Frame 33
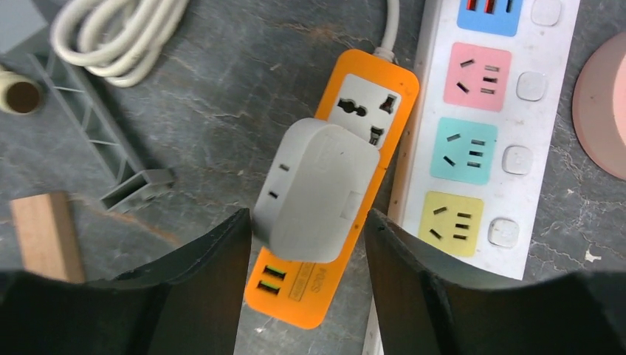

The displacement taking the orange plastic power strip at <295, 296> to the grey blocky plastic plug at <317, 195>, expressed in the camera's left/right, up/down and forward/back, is 1.2 cm to the right, 6.0 cm up and 3.8 cm back.
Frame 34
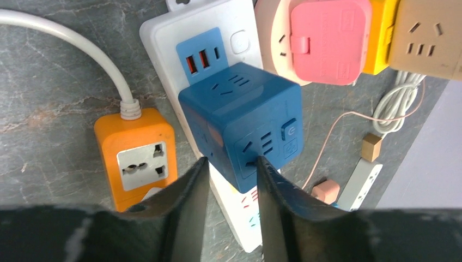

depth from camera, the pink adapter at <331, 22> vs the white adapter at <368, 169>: closer
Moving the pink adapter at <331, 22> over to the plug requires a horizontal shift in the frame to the left.
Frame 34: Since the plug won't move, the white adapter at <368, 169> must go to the left in the image to meet it.
